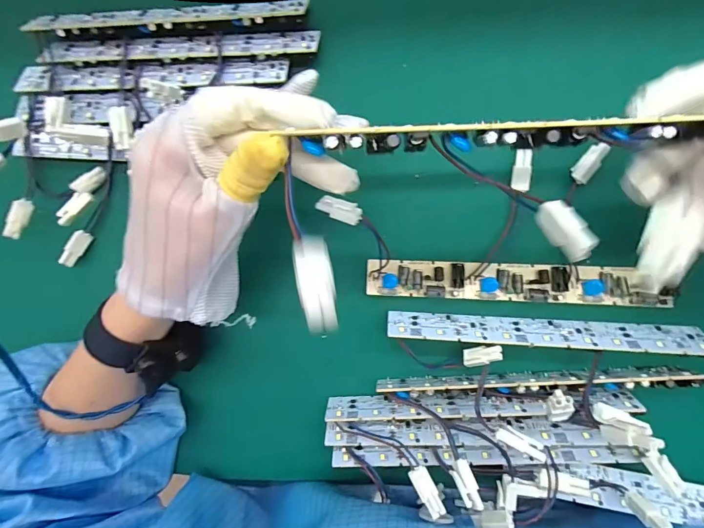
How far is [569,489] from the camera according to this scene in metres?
0.227

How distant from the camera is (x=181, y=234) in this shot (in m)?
0.171

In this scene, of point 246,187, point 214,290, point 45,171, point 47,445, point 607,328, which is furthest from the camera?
point 45,171

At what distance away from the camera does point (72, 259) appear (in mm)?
274

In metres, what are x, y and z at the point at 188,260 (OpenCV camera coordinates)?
(-0.075, -0.001, 0.177)

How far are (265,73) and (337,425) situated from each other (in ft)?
0.773

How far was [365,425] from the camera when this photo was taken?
257 millimetres

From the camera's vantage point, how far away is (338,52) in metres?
0.263

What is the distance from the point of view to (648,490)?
24.1 centimetres

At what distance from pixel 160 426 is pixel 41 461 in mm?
60

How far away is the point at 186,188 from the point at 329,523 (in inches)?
8.26

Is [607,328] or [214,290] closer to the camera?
[214,290]

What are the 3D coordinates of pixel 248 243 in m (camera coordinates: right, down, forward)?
(-0.074, -0.015, 0.278)

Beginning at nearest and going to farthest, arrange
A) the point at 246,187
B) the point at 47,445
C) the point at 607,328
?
the point at 246,187
the point at 47,445
the point at 607,328

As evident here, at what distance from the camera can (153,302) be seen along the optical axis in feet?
0.620

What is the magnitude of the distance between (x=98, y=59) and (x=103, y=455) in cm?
25.3

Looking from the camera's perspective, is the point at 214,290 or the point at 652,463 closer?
the point at 214,290

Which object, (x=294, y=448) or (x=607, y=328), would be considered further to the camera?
(x=294, y=448)

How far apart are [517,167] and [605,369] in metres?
0.142

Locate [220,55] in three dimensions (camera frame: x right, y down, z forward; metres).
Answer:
(-0.084, -0.133, 0.247)

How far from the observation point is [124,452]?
22.9cm

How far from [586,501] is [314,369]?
19.8 cm

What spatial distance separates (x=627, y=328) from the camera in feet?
0.794
